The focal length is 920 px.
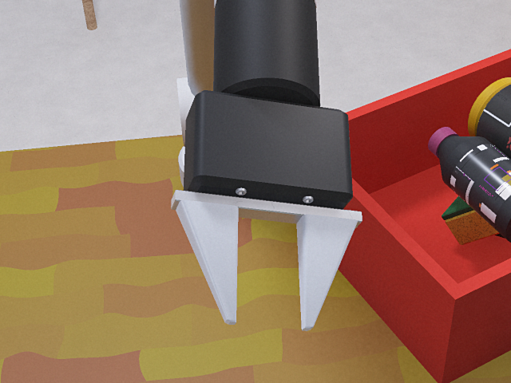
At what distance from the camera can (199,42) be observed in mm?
911

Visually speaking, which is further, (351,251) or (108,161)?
(108,161)

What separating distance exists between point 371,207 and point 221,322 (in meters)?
0.191

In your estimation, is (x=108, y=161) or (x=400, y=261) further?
(x=108, y=161)

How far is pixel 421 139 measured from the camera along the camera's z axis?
1.021 metres

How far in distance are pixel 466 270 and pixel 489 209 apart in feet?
0.382

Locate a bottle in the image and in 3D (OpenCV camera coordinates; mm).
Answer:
(476, 175), at (205, -14, 856)

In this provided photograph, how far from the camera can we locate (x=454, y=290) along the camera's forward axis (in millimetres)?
767

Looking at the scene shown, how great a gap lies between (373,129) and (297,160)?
1.727 ft

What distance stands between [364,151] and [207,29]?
218 millimetres

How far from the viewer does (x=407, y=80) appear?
2297 mm

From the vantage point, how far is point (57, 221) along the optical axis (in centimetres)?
102.2

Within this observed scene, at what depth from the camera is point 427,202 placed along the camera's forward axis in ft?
3.340

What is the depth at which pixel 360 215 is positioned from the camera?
18.32 inches

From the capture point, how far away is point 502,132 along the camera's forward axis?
89.4 centimetres

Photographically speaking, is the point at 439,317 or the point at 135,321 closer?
the point at 439,317

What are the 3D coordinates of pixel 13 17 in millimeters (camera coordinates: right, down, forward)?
(-680, -489, 2594)

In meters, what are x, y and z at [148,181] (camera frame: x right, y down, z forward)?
(-0.124, -0.012, 1.066)
